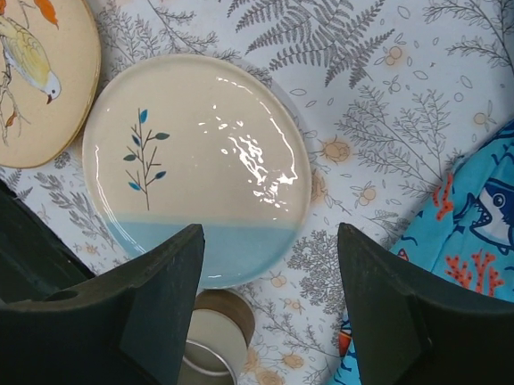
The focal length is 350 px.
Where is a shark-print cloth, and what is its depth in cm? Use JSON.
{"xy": [492, 214], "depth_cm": 23.7}
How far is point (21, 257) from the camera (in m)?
0.388
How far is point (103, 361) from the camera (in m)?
0.063
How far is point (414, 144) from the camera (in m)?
0.269
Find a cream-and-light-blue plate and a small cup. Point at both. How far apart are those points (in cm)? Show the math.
Cream-and-light-blue plate: pixel (190, 142), depth ~ 29.9 cm
Small cup: pixel (222, 324), depth ~ 29.4 cm
Offset across the image ~ 15.7 cm
Depth offset = 29.9 - 29.4 = 0.5 cm
Straight-line distance = sqrt(offset across the image**2 + depth offset**2) = sqrt(15.7**2 + 0.5**2) = 15.7 cm
